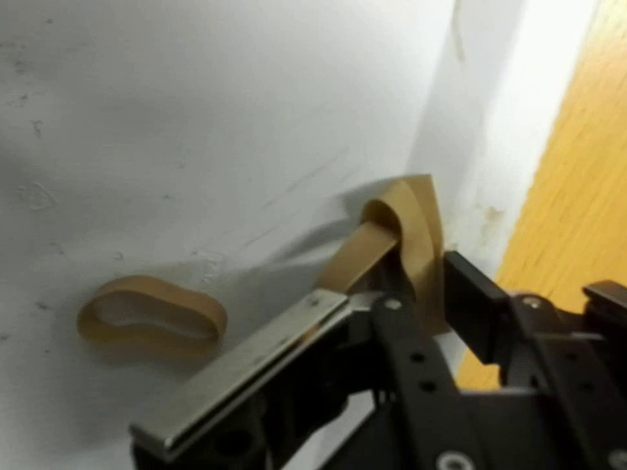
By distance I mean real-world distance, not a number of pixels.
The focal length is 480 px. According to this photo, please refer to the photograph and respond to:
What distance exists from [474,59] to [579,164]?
19.7 centimetres

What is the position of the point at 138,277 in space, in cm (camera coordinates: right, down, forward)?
(-6.5, 1.6, 18.2)

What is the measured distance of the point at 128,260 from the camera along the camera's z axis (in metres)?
0.182

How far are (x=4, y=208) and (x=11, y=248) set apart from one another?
15 millimetres

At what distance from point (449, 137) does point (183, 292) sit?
11.2 centimetres

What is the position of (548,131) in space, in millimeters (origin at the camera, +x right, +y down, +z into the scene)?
(81, -36, 160)

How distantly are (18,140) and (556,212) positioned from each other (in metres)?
0.307

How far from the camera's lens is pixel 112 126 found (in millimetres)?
169

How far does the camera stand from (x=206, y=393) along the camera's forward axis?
94mm

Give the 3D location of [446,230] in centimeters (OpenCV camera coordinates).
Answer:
(4.9, -0.2, 17.3)

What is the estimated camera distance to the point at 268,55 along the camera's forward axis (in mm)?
159

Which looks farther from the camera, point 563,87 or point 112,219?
point 112,219

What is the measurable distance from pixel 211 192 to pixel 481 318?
10.1 centimetres

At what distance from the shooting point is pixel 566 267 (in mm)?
333

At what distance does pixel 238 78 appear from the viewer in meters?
0.162

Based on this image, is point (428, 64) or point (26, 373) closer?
point (428, 64)

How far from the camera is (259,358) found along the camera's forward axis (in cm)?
10.5

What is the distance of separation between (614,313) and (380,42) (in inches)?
4.18

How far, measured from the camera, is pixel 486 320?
13.5 cm

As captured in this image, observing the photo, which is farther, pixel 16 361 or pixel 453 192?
pixel 16 361

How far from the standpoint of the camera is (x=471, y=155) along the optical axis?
6.46 inches
